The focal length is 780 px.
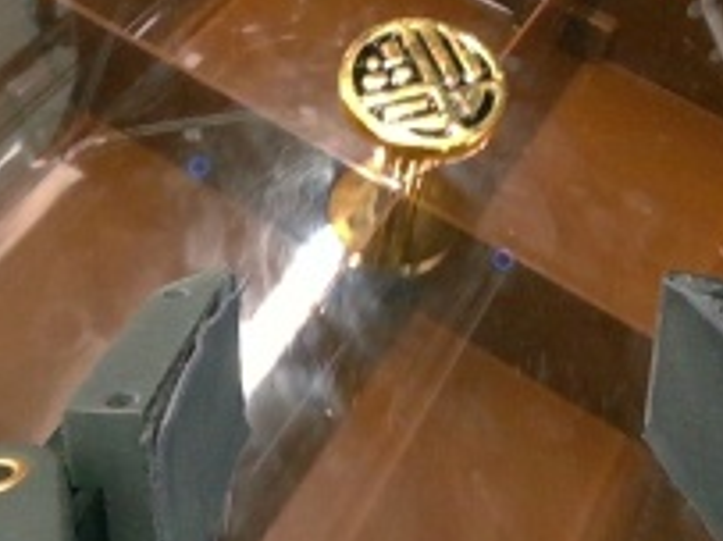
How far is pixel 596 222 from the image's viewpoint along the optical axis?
0.789ft

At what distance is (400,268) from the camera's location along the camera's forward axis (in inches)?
8.71

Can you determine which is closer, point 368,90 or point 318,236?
point 368,90

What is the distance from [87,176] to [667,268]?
7.07 inches

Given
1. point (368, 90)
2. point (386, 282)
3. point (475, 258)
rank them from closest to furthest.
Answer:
point (368, 90) → point (475, 258) → point (386, 282)

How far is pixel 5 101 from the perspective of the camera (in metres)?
0.23

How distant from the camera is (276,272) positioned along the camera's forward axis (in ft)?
0.74

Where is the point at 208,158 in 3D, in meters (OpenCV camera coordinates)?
(-0.045, -0.033, 0.231)

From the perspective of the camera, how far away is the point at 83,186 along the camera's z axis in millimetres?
237

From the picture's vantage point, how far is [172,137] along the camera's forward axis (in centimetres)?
23.3

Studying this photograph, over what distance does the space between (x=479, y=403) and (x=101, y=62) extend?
0.14 meters

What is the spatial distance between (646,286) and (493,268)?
66mm

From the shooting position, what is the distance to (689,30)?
247 mm

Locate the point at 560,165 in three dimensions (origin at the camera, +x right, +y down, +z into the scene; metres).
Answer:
(0.065, -0.034, 0.250)

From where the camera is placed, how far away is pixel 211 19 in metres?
0.27

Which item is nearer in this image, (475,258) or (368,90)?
(368,90)

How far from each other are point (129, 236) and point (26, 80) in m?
0.06

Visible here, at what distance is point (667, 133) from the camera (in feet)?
0.85

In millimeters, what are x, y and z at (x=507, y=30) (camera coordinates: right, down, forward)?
(53, -87, 279)

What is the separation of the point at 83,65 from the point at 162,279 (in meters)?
0.07

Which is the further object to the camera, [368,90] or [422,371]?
[422,371]

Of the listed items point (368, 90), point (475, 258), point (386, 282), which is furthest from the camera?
point (386, 282)

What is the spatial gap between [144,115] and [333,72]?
0.219 ft
